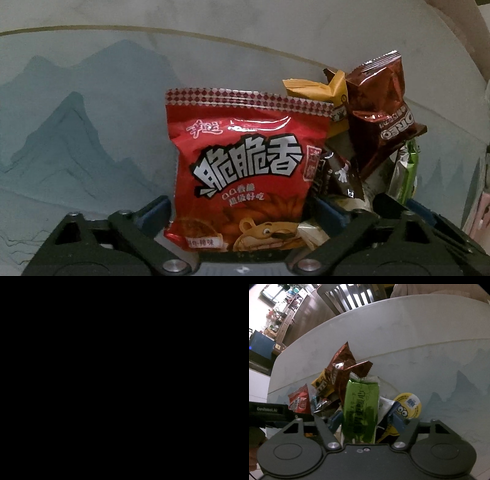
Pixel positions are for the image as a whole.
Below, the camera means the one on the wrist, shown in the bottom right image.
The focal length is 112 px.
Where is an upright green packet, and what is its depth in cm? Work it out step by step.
Position in the image: (361, 407)
Edge pixels: (343, 409), (377, 411)
Size in pixels = √((377 - 343)² + (411 - 409)²) = 34 px
True size ≈ 3.8 cm
Distance = focal length · true size / size in pixels = 112 · 3.8 / 34 = 12.5 cm
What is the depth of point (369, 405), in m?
0.118
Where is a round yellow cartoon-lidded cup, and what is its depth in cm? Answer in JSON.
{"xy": [408, 406], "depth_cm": 15.7}
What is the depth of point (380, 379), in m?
0.200
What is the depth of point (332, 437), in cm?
6.5
